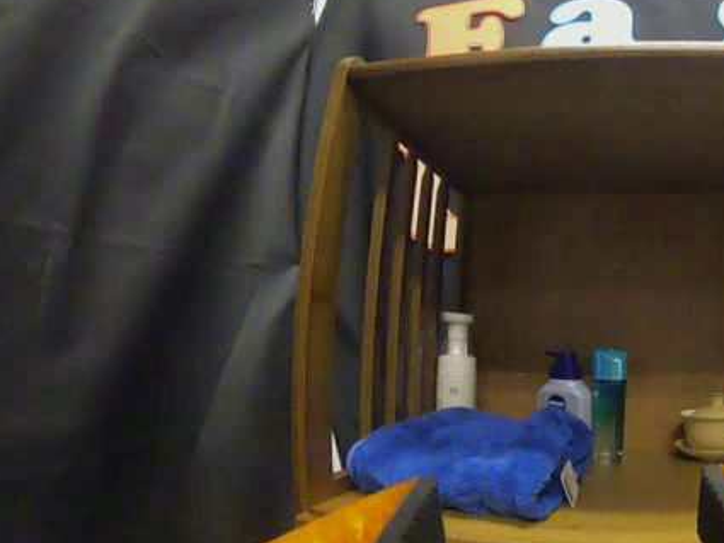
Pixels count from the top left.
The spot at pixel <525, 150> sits 21.8 inches from the camera.
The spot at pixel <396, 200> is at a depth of 21.1 inches.
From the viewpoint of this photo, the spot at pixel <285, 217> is 49.4 inches away.
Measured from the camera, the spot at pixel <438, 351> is 24.4 inches away.
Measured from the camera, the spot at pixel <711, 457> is 18.7 inches away.
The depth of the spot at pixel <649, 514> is 13.6 inches.
